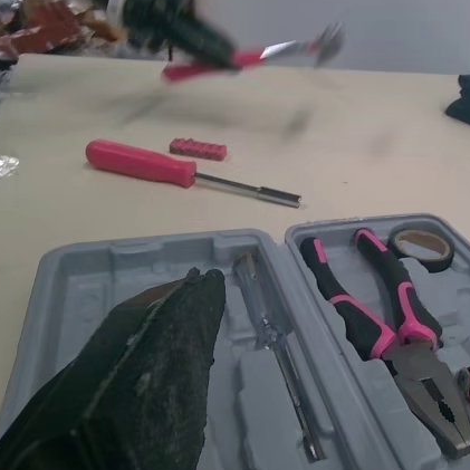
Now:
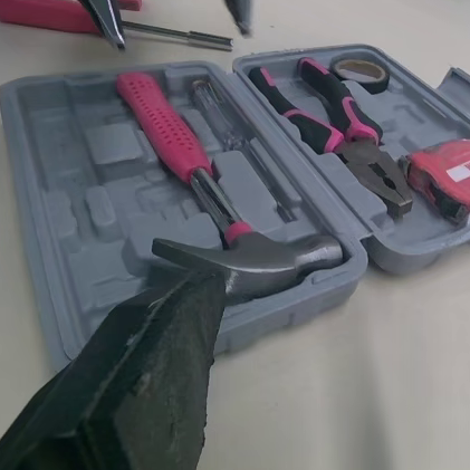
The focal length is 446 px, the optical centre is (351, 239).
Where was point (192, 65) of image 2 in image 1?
[243, 234]
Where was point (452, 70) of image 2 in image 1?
out of view
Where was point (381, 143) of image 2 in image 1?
[439, 344]
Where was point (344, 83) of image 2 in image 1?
[402, 261]
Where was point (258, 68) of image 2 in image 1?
[312, 239]
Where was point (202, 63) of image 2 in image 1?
[254, 231]
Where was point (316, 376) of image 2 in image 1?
out of view
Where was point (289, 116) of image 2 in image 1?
[336, 303]
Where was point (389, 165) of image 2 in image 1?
[446, 384]
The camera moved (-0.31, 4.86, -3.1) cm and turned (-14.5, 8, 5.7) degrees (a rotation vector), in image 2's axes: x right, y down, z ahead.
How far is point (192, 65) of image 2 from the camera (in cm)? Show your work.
Match in image 1: (243, 234)
Lens distortion: small
Without the rotation = (243, 234) rotated by (14.5, -8, -5.7) degrees = (163, 131)
Disparity in y = 131 - 65 = 66 px
Pixels from centre = 131 - 239 = -108 px
Depth = (focal length × move down - pixels from centre × move ahead) / disparity = (446 × 4.86 - (-108) × (-3.1)) / 66 = (2167.56 - 334.8) / 66 = 1832.76 / 66 = 27.8 cm
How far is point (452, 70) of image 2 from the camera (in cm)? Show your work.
Match in image 1: out of view, so can't triangulate
Depth ≈ 30.7 cm
